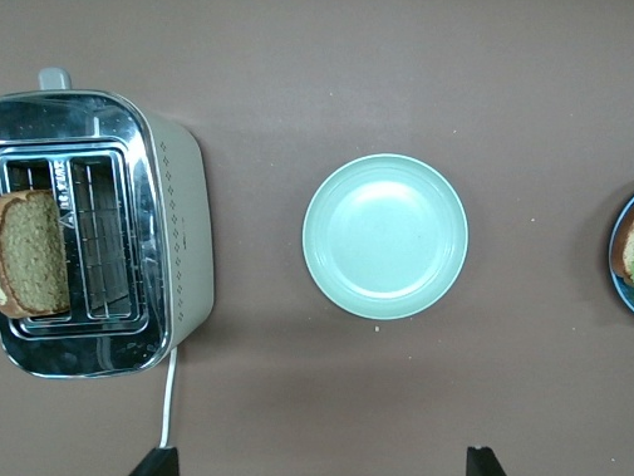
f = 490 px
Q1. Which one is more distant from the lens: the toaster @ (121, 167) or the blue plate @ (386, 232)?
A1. The blue plate

